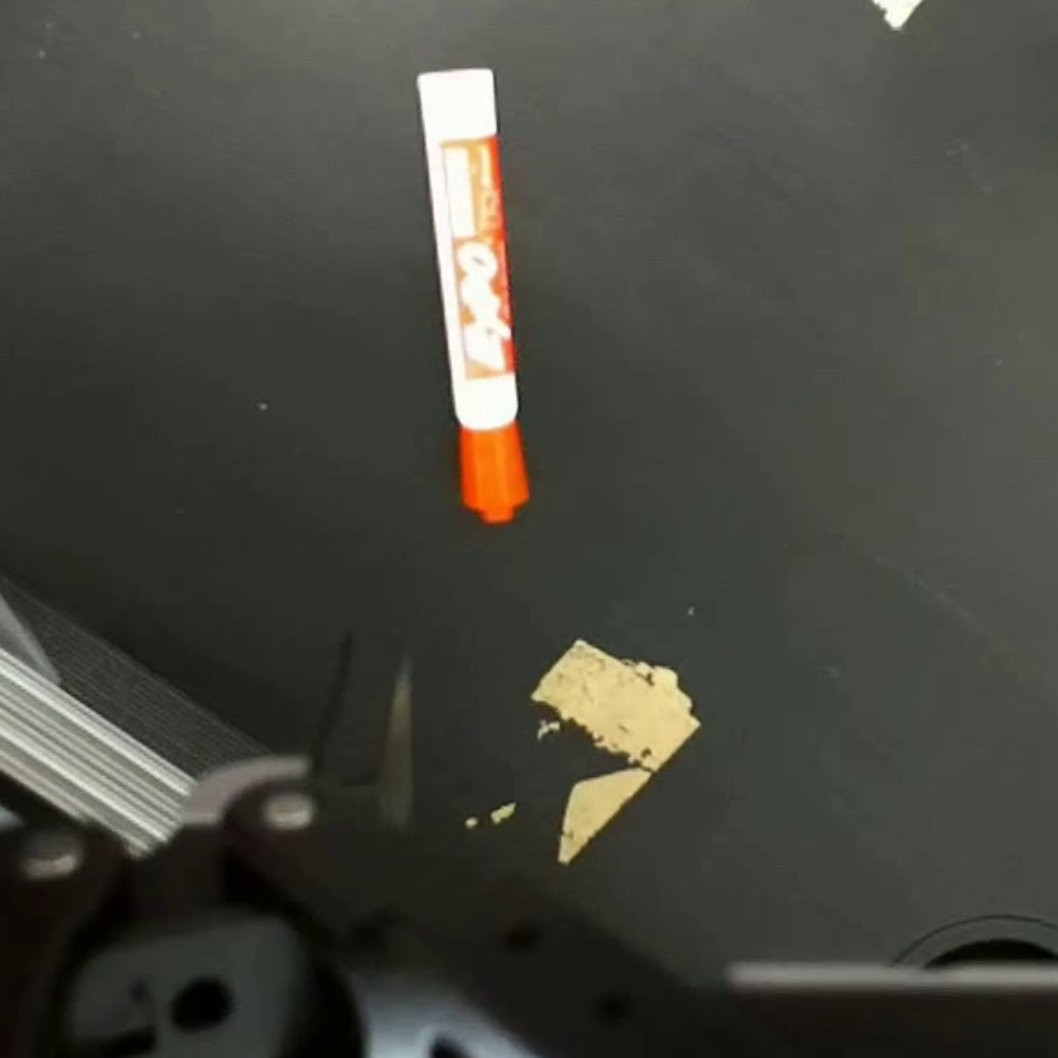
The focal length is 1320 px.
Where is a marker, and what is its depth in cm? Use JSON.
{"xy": [477, 267], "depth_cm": 35.8}
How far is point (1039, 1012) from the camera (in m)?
0.093
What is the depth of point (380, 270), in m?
0.364
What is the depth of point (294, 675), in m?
0.400
